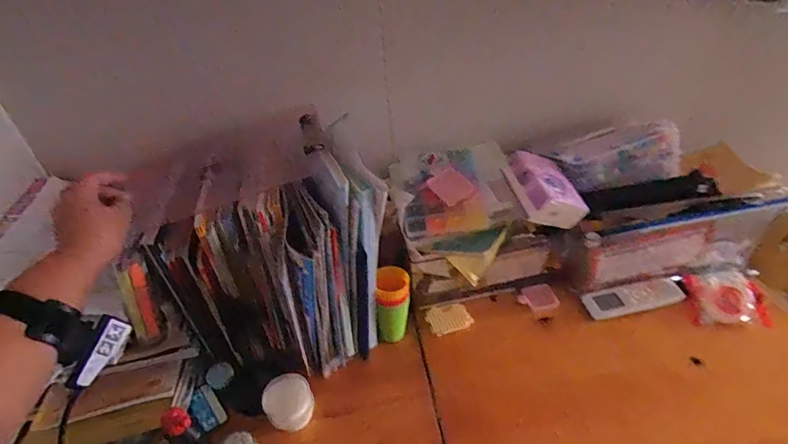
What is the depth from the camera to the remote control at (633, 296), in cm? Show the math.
Opposite edges: (585, 309), (681, 288)
Actual size across the line of sight ~ 17.1 cm
Size in pixels = sqrt((681 - 585)**2 + (309 - 288)**2) = 98 px
Focal length ~ 420 px
Distance from the camera = focal length * actual size / size in pixels = 420 * 17.1 / 98 = 73.3 cm
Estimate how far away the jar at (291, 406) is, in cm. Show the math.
Opposite edges: (288, 373), (289, 432)
Actual size across the line of sight ~ 8.4 cm
Size in pixels = sqrt((289 - 288)**2 + (432 - 373)**2) = 59 px
Distance from the camera = focal length * actual size / size in pixels = 420 * 8.4 / 59 = 59.8 cm
